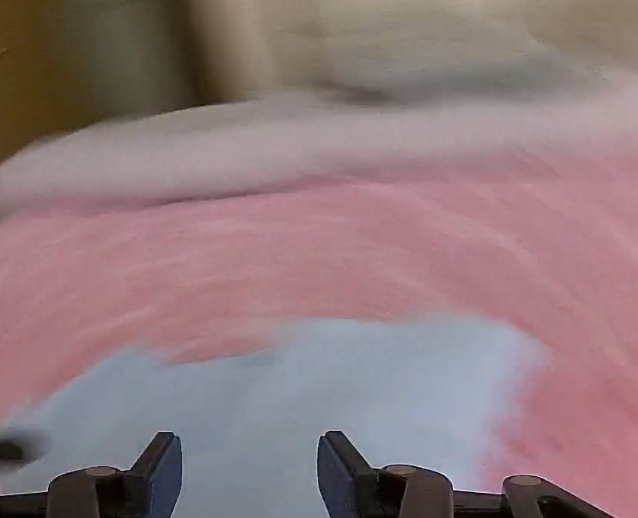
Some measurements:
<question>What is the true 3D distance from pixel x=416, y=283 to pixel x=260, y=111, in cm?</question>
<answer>50.2</answer>
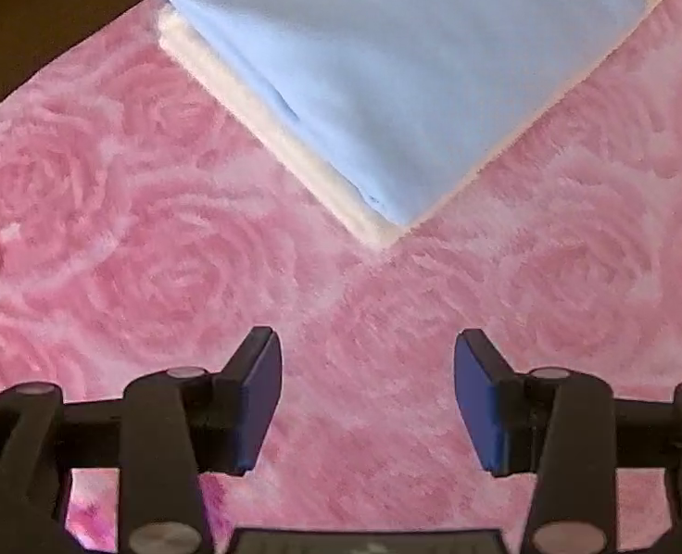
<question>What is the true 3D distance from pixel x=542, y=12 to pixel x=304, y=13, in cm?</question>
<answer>15.7</answer>
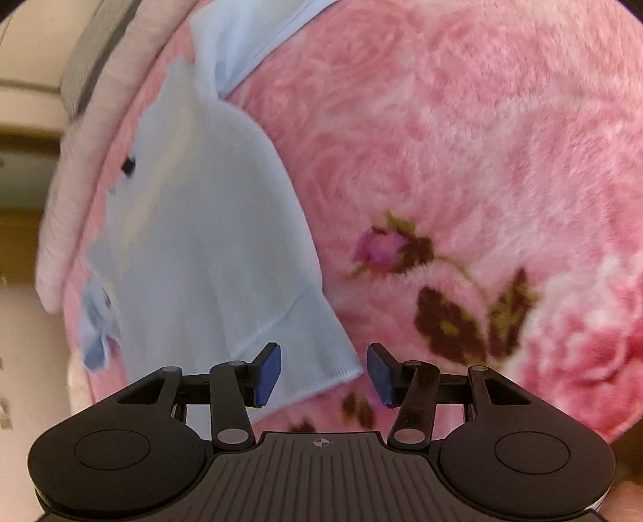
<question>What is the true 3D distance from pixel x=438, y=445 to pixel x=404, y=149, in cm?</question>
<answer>13.8</answer>
